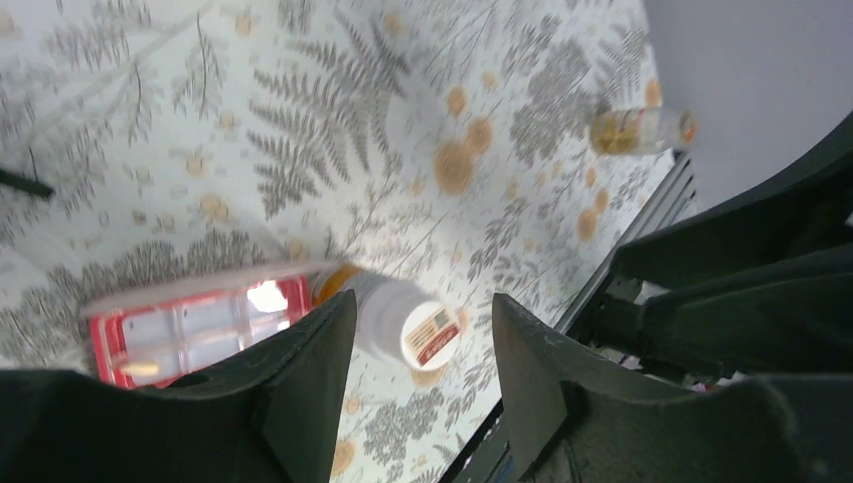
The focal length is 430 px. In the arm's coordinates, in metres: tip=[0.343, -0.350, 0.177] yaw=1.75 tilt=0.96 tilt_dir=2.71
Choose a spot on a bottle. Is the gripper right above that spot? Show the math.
Bottle: pixel (650, 130)
Spot straight below the gripper: (261, 247)
Offset right in the picture ~ 0.380 m
Offset up in the picture ~ 0.097 m
Picture right, in the arm's axes = (cos(yaw), sin(yaw)) = (cos(1.75), sin(1.75)) = (-0.178, 0.984)
Picture up, in the arm's axes = (-sin(yaw), cos(yaw)) = (-0.984, -0.178)
Move = offset right * picture right + offset up * picture up = 0.380 * (-0.178, 0.984) + 0.097 * (-0.984, -0.178) = (-0.163, 0.357) m
Target = tip + move = (0.343, -0.350) + (-0.163, 0.357) = (0.180, 0.007) m
Distance to move = sqrt((-0.163)**2 + 0.357**2) = 0.392 m
Lined up (within 0.02 m)? 0.392 >= 0.02, so no
